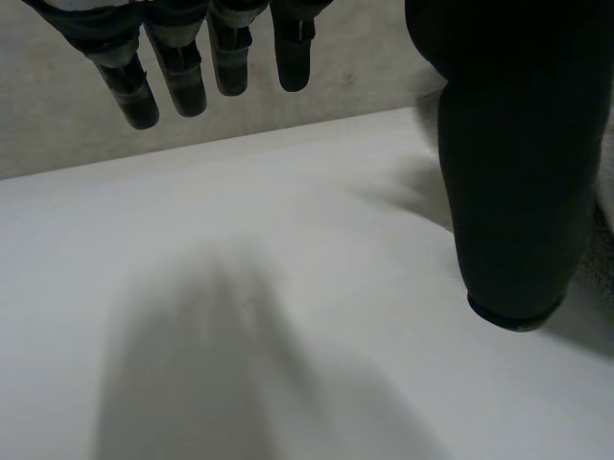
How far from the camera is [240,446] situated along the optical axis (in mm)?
227

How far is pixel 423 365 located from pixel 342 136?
478mm

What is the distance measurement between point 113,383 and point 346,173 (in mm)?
381

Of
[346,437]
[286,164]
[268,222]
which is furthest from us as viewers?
[286,164]

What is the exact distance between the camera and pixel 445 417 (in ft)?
0.78

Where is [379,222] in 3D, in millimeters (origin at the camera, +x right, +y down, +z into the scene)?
(80, -12, 423)

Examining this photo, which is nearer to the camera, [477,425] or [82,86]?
[477,425]

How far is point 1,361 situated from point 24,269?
0.402 ft

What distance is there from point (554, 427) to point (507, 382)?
0.04m

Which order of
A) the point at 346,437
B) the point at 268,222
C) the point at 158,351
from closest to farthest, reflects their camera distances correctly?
1. the point at 346,437
2. the point at 158,351
3. the point at 268,222

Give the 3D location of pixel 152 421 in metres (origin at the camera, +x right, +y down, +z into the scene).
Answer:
(-0.100, 0.121, 0.240)

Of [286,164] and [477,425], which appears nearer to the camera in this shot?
[477,425]

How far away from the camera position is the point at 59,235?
1.394 ft

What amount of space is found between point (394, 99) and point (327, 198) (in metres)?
0.44

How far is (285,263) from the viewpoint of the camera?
14.62 inches

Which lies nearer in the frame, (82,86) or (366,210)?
(366,210)

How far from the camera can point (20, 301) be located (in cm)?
32.9

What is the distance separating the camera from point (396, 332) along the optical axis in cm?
29.4

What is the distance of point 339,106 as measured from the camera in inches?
29.72

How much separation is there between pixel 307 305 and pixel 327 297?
1.9 centimetres

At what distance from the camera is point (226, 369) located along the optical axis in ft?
0.89

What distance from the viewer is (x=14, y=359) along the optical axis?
0.911ft

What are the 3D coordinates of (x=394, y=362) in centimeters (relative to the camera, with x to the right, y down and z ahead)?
(6.3, 9.4, 27.1)
